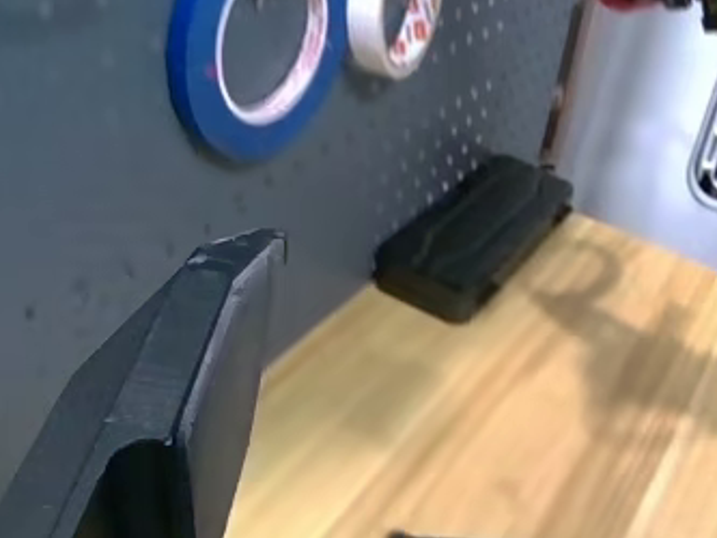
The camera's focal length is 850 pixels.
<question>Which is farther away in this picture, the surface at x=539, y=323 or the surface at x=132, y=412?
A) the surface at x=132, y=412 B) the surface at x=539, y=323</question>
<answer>B</answer>
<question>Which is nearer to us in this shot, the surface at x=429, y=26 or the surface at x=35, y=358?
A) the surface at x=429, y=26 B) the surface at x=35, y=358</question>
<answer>B</answer>
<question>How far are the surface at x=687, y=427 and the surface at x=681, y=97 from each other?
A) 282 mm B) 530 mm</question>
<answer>B</answer>
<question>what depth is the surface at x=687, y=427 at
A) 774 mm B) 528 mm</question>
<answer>B</answer>
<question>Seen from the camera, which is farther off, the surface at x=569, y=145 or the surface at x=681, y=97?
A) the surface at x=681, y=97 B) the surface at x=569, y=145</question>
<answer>B</answer>
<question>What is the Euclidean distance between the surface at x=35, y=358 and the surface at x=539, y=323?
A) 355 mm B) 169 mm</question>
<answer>A</answer>
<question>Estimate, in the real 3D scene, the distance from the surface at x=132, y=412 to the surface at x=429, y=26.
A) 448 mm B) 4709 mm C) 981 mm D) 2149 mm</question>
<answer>A</answer>
